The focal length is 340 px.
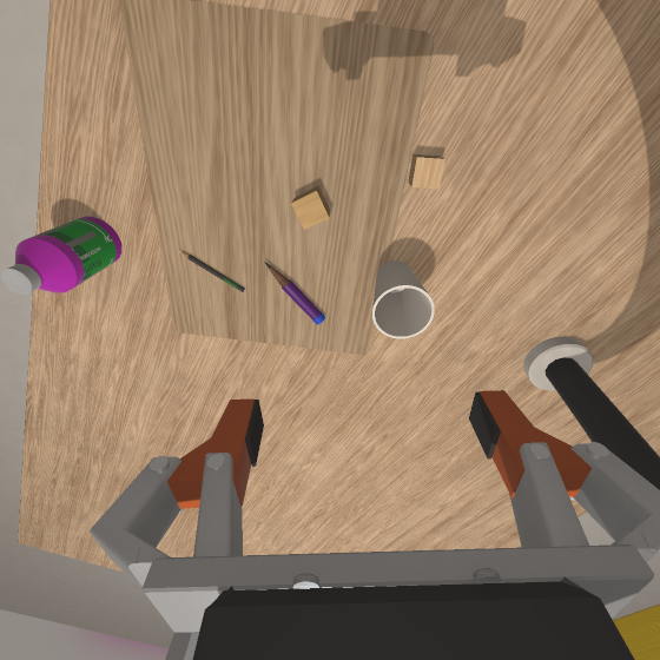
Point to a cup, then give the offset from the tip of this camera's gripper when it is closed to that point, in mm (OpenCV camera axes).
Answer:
[401,304], offset (82, -61, 340)

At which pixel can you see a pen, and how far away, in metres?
(213, 271), 0.478 metres

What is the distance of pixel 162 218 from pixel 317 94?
0.806ft

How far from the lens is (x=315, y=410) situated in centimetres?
62.5

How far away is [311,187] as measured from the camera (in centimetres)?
41.8

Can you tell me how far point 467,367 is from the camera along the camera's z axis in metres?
0.553

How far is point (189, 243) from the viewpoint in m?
0.465

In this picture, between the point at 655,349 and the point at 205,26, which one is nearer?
the point at 205,26

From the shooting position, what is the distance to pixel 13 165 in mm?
1026

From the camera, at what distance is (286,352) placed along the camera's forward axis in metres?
0.558

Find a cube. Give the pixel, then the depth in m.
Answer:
[311,208], 0.398 m

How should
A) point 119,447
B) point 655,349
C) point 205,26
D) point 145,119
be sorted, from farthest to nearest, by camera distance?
point 119,447 > point 655,349 > point 145,119 > point 205,26

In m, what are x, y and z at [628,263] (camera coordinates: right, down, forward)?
(0.390, -0.087, 0.448)

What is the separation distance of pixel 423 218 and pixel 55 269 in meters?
0.430

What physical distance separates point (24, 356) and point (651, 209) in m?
1.964

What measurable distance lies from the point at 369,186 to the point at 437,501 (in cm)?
67.3

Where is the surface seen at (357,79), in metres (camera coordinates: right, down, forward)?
(0.029, -0.261, 0.358)

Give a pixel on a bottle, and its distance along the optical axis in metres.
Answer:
(63, 257), 0.383 metres

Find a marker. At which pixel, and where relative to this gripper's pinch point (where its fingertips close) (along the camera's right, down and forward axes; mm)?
(297,296), offset (-58, -74, 363)

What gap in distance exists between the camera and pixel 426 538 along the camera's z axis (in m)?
0.838

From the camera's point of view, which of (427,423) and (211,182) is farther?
(427,423)

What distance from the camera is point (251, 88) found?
0.368 metres
